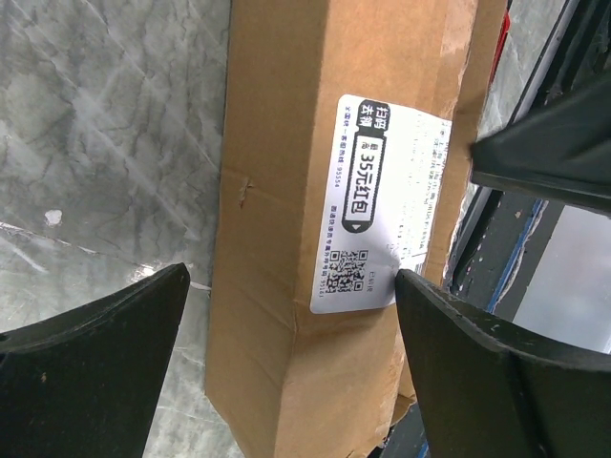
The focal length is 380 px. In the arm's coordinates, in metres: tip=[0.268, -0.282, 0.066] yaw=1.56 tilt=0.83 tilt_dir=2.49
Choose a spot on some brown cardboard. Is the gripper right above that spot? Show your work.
Brown cardboard: at (302, 384)
Where the gripper would land: (289, 275)
Error right in the picture: about -0.006 m, after correcting for the viewing angle (in raw pixels, the point is right of the landing spot)
Error up in the picture: about -0.036 m
Picture right, in the arm's axes = (cos(yaw), sin(yaw)) = (cos(1.56), sin(1.56)) = (0.011, 1.000)
Picture up, in the arm's axes = (-sin(yaw), cos(yaw)) = (-1.000, 0.011)
Move = error right * picture right + error up * picture up = -0.006 * (0.011, 1.000) + (-0.036) * (-1.000, 0.011) = (0.036, -0.006) m
Target = tip + move = (0.268, -0.282) + (0.036, -0.006) = (0.304, -0.288) m
Distance to move = sqrt(0.036^2 + (-0.006)^2) = 0.036 m
Lined up (within 0.02 m)? 0.036 >= 0.02, so no
